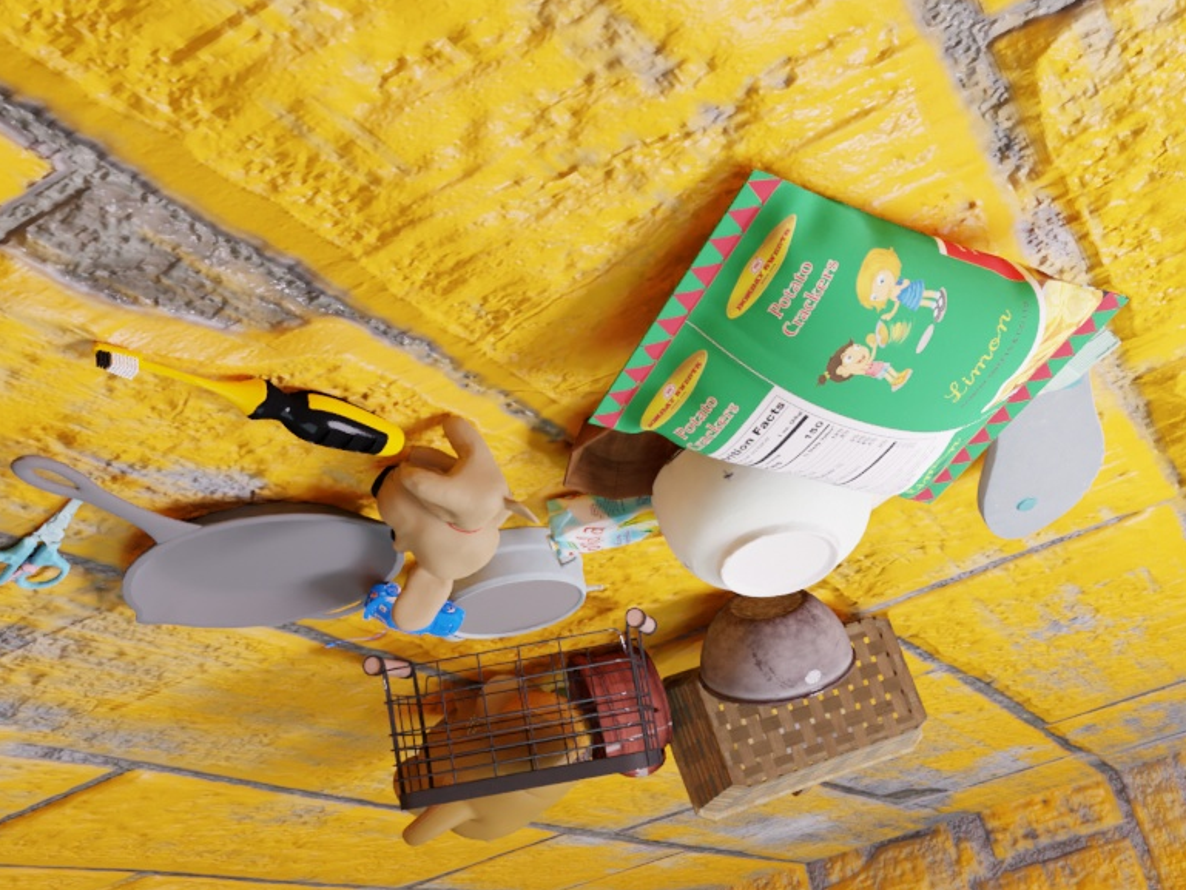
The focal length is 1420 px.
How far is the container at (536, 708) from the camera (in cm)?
121.6
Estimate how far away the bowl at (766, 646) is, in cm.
128.6
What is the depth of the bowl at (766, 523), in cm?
96.4
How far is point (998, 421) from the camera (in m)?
0.971
